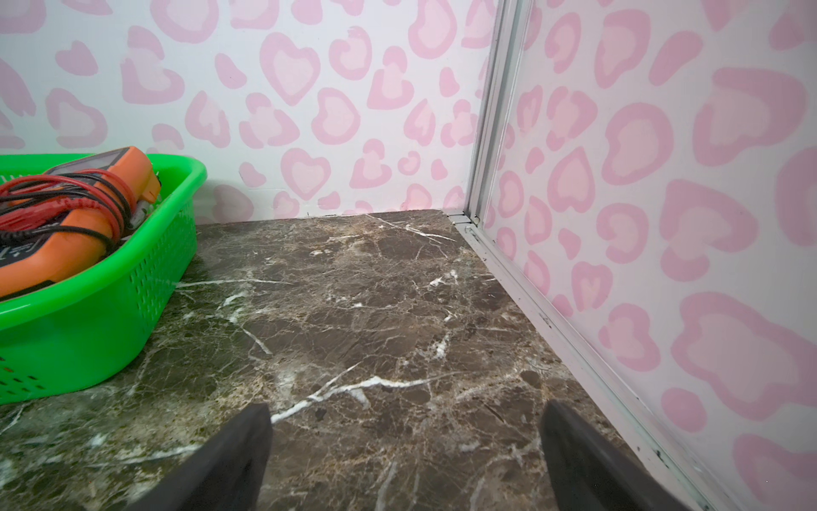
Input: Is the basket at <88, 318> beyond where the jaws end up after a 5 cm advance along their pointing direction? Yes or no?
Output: Yes
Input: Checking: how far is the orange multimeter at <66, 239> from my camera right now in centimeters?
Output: 18 cm
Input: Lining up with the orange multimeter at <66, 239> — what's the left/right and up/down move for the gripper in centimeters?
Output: Left 21 cm and up 2 cm
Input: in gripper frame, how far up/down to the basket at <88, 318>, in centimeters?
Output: Down 3 cm
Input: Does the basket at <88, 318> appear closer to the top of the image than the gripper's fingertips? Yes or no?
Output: Yes
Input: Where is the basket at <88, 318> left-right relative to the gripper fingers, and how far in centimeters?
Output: Left 20 cm
